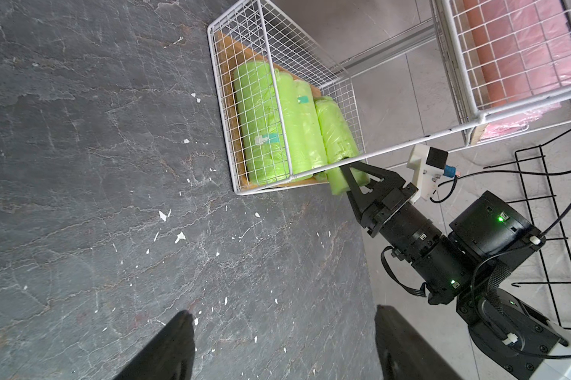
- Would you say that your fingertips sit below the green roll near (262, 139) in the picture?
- Yes.
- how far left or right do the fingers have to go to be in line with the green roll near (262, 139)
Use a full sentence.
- Compared with the fingertips, the green roll near (262, 139) sits off to the side by 0.026 m to the left.
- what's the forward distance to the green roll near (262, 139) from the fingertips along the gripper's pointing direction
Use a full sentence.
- The forward offset of the green roll near (262, 139) from the gripper's fingertips along the gripper's pointing direction is 0.215 m.
